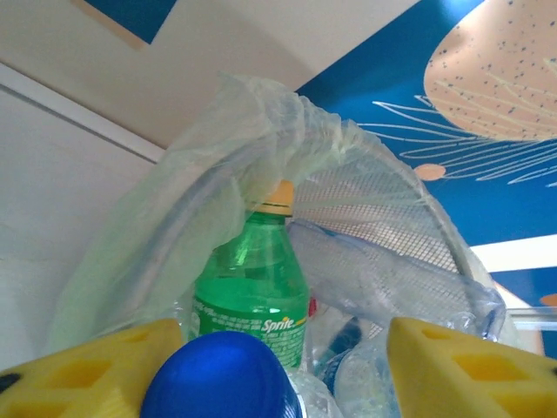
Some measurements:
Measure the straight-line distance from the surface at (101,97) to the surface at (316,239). 0.292 meters
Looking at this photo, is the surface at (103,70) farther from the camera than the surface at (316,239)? yes
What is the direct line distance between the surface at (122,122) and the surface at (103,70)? 0.080 meters
